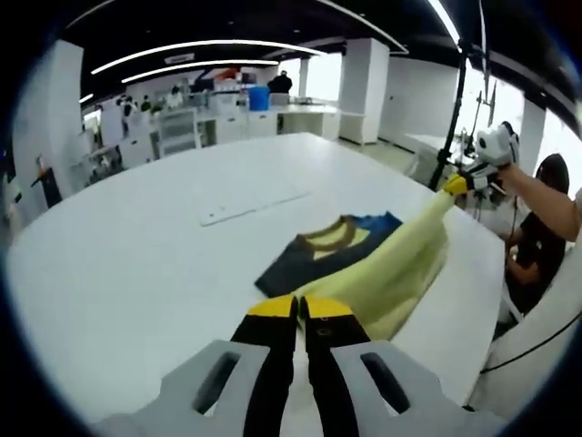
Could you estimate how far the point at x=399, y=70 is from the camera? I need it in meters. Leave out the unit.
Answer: 3.21
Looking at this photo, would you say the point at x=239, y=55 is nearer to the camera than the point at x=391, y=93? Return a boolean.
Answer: false
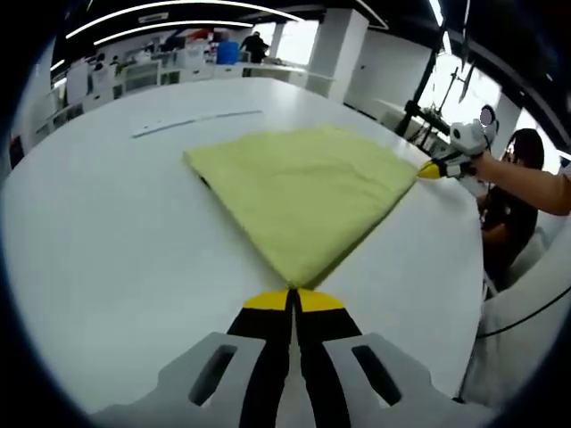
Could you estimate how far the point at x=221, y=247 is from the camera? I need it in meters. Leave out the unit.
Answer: 0.15
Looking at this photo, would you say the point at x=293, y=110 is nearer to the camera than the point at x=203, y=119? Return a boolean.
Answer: false
